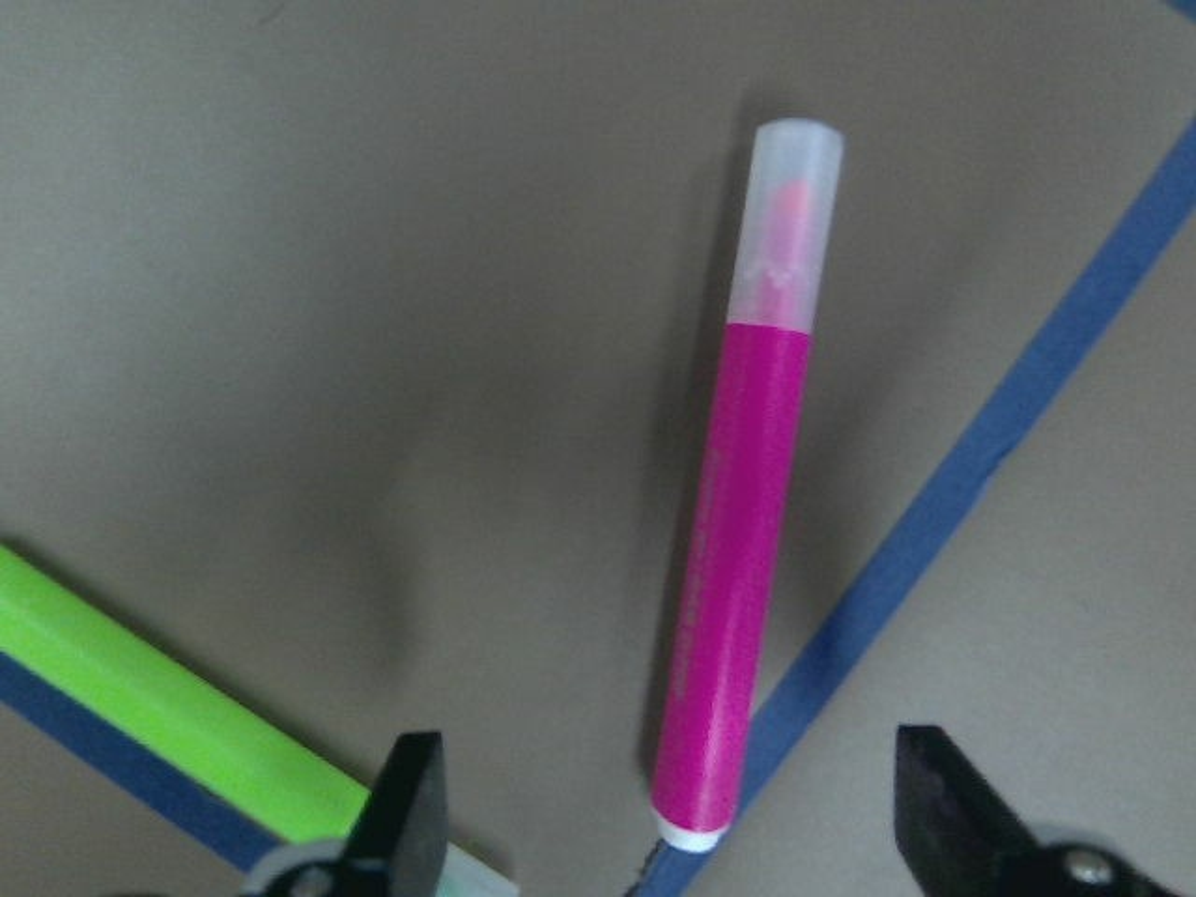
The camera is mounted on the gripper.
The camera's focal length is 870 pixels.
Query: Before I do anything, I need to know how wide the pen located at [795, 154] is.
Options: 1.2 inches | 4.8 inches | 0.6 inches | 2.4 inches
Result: 0.6 inches
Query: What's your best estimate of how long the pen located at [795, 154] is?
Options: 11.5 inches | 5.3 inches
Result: 5.3 inches
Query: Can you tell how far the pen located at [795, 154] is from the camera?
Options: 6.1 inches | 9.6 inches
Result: 6.1 inches
